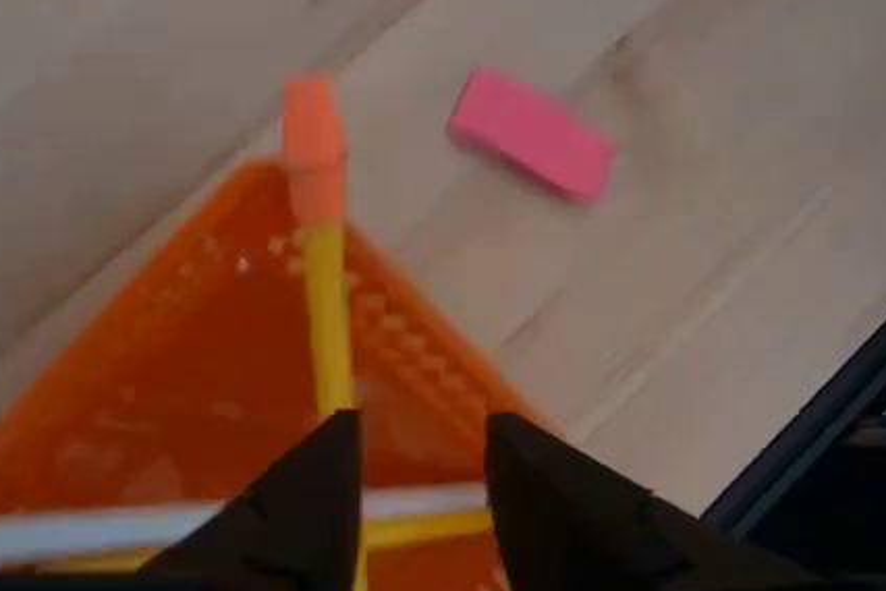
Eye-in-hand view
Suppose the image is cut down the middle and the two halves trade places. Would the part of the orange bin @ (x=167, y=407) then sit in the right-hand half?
yes
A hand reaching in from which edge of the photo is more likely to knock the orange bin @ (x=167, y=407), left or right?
left
